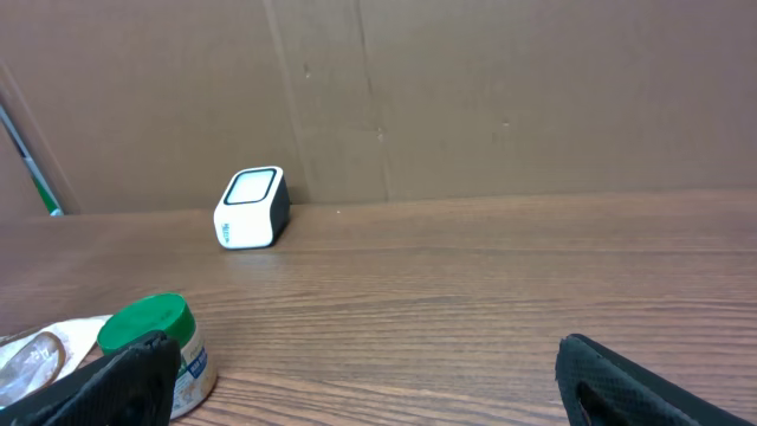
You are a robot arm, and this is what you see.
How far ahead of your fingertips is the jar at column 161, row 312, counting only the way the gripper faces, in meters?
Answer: Something like 0.176 meters.
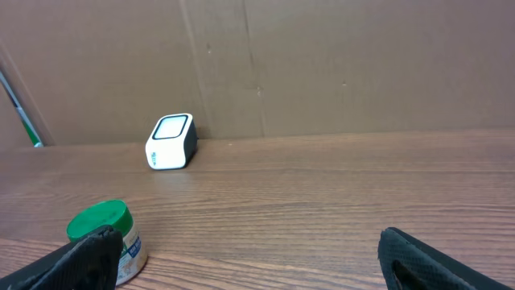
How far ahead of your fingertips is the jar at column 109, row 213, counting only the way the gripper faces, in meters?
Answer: Something like 0.176 meters.
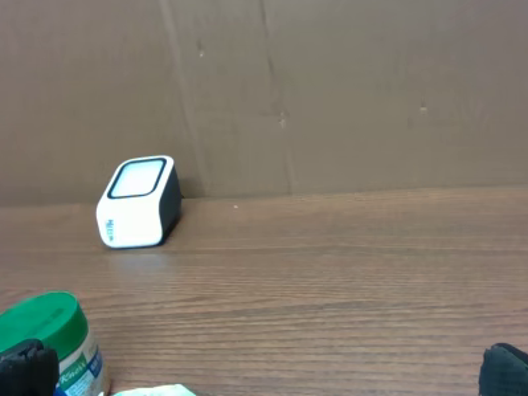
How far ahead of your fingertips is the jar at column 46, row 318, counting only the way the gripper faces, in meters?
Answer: Something like 0.176 meters.
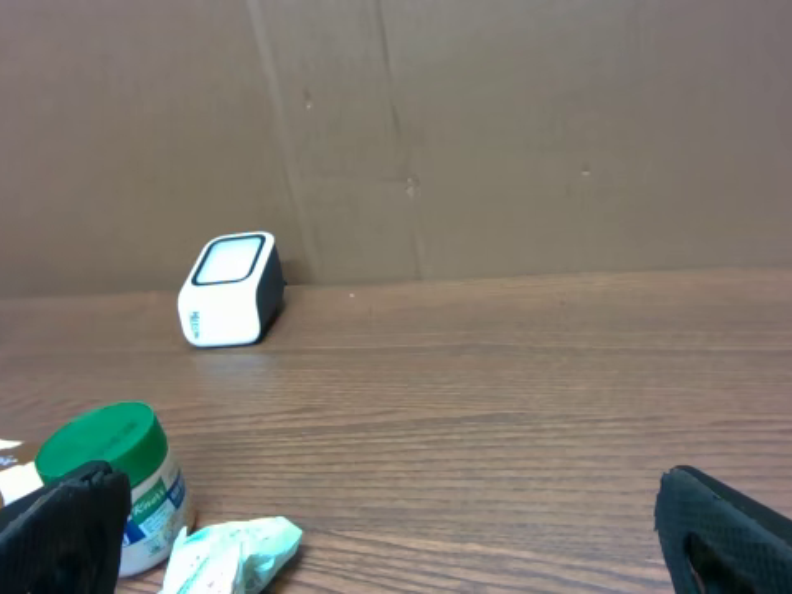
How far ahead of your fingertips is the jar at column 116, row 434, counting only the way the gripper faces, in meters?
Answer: Something like 0.176 meters.
